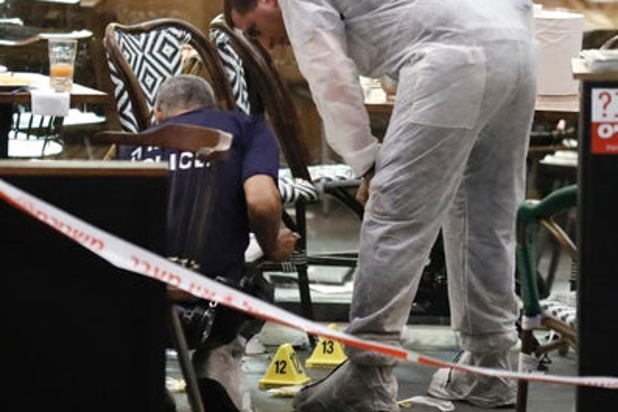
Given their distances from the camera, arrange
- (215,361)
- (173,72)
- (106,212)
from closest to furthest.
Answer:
(106,212) → (215,361) → (173,72)

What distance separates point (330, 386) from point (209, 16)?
16.6 feet

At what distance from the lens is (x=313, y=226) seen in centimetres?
2025

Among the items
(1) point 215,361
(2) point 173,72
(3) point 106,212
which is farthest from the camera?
(2) point 173,72

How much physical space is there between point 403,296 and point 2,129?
3.18 metres

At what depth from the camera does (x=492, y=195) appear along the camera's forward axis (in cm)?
1440

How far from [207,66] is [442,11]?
3.19m

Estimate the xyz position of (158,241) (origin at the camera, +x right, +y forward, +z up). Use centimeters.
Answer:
(-38, 995, -9)

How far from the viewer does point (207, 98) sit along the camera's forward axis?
1384cm

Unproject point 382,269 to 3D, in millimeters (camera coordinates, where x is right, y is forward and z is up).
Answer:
(257, 13731, -224)

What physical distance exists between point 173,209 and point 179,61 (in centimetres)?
359

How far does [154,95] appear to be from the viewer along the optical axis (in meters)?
16.5

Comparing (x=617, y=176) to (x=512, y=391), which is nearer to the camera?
(x=617, y=176)

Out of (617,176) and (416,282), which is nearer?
(617,176)

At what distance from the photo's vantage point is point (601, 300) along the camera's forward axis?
11069 mm

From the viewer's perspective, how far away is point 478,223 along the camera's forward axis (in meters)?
14.4

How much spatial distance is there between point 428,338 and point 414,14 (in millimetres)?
3756

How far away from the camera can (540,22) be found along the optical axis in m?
16.4

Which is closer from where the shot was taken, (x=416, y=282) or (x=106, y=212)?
(x=106, y=212)

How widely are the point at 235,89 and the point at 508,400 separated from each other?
116 inches

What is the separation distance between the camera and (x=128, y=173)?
9.93 m

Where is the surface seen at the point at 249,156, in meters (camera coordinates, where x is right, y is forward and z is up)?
(-0.21, 13.69, 0.17)

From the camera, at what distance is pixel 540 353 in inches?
483
